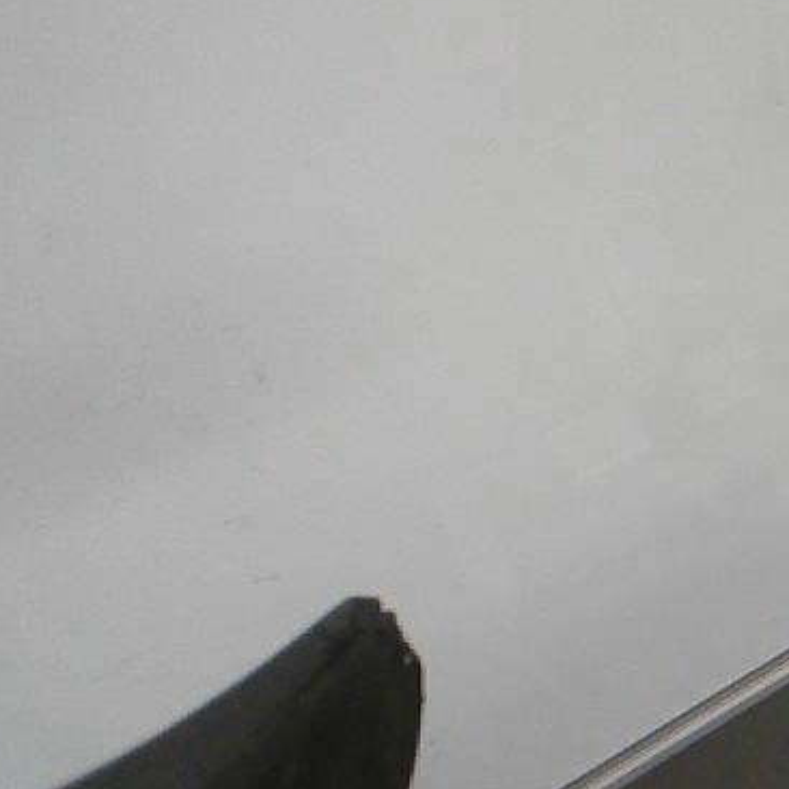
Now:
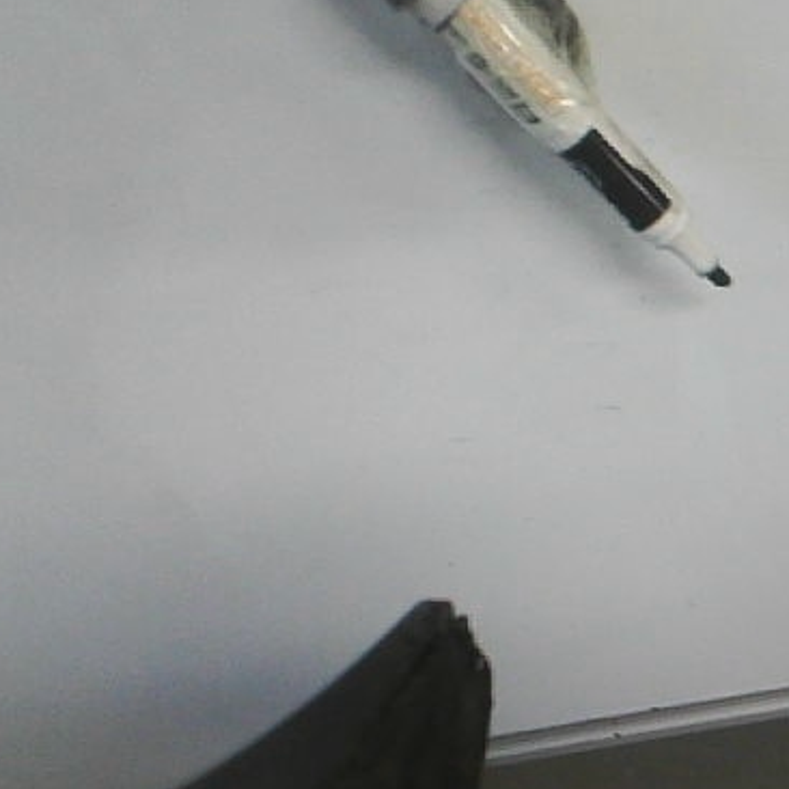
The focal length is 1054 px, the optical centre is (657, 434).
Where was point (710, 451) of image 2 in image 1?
[380, 585]
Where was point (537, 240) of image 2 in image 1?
[131, 447]
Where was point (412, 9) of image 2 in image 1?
out of view
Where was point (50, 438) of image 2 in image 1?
out of view
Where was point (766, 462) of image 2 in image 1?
[437, 578]
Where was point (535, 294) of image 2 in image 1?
[149, 496]
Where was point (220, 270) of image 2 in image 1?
out of view
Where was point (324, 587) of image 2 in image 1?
out of view
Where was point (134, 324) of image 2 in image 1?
out of view
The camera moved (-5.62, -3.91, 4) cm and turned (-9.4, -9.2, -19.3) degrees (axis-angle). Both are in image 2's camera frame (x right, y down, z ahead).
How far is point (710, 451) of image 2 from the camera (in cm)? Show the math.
Same point in image 1: (380, 585)
Lens distortion: small
Corrected for the turn = (380, 585) rotated by (9.4, 9.2, 19.3) degrees = (549, 343)
Shift in x = 549 - 710 = -161 px
Pixels from centre = 549 - 657 = -108 px
Depth = (focal length * move right - pixels from centre * move ahead) / shift = (1054 * (-5.62) - (-108) * 4) / (-161) = (-5923.48 - (-432)) / (-161) = -5491.48 / (-161) = 34.1 cm
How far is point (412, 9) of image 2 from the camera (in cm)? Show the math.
Same point in image 1: out of view, so can't triangulate
Depth ≈ 23.0 cm
